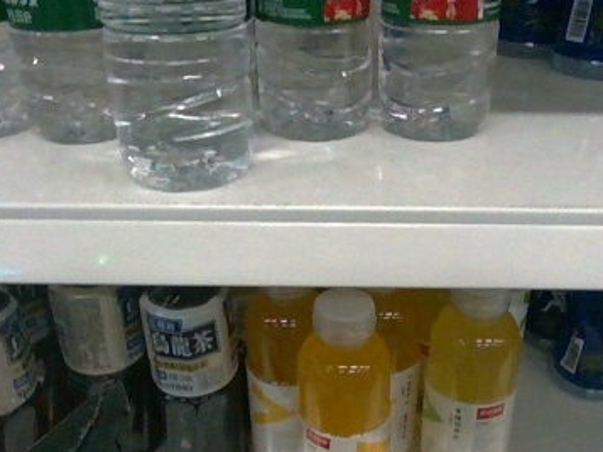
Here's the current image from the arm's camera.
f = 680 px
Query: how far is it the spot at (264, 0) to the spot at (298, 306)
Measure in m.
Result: 0.215 meters
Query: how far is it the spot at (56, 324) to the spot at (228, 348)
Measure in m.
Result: 0.128 meters
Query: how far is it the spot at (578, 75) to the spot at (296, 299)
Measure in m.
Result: 0.258 meters
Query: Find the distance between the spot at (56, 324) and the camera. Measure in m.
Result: 0.497 meters
